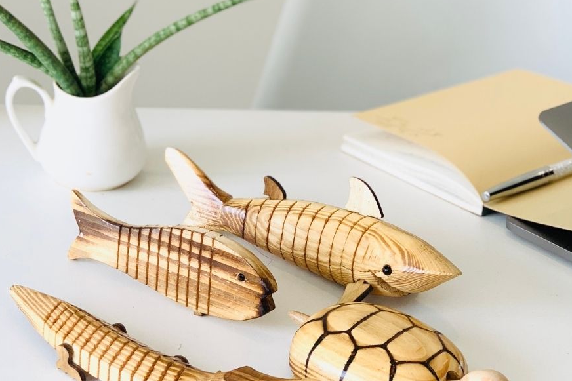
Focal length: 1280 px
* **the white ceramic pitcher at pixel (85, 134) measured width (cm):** 11.2
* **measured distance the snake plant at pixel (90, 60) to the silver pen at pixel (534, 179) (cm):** 35.1
